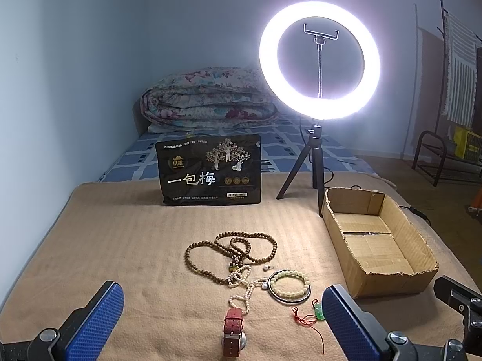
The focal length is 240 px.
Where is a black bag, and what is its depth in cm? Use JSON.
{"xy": [198, 169], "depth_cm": 54.6}
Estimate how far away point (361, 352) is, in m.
0.07
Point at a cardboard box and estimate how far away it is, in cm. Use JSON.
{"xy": [384, 254], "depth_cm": 39.1}
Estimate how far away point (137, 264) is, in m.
0.41
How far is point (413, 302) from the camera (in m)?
0.29
